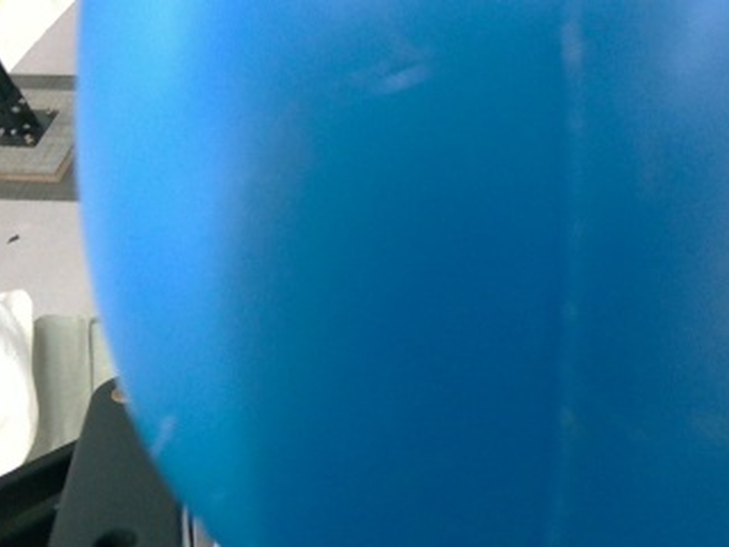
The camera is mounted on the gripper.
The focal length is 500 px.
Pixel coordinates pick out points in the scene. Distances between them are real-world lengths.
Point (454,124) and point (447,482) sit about 0.036 metres from each other.
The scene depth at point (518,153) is 0.045 metres.
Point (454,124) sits 0.045 metres from the camera.
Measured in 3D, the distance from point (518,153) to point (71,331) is 0.454 metres.
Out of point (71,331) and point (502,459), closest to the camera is point (502,459).
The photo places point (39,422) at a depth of 0.350 metres.
